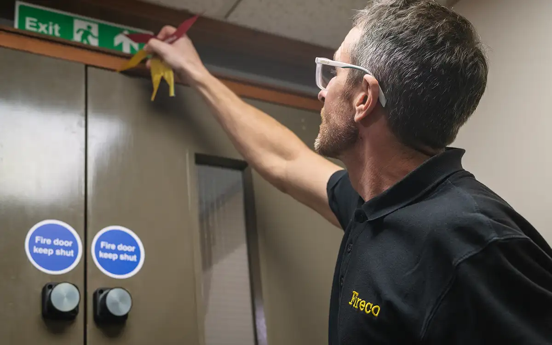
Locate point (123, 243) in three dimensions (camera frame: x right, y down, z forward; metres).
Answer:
(-0.32, 0.15, 1.19)

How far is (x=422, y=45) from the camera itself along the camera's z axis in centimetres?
93

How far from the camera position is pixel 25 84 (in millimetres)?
1216

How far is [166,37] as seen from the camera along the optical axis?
138 cm

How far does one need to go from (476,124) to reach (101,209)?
1014 millimetres

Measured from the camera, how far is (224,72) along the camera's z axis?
1.77m

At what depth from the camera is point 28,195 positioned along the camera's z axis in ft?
3.72

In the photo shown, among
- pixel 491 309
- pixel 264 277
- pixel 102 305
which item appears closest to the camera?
pixel 491 309

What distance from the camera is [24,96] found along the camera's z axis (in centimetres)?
120

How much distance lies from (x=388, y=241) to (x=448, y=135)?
24 centimetres

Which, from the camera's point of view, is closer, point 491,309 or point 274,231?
point 491,309

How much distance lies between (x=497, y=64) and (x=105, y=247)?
111 cm

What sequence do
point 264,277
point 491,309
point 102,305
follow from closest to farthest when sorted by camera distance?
point 491,309, point 102,305, point 264,277

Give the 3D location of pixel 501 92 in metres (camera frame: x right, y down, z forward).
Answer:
(0.60, -0.21, 1.52)

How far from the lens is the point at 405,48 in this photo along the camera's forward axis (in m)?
0.93

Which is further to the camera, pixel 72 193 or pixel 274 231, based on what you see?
pixel 274 231

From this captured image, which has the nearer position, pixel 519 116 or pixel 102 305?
pixel 102 305

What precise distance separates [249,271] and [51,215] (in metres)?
0.47

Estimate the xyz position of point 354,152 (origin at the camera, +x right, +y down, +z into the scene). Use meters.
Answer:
(0.14, -0.04, 1.03)

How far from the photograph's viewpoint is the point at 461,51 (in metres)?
0.94

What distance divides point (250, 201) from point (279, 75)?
58 centimetres

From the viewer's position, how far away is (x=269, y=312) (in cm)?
131

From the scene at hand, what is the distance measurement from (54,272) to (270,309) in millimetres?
482
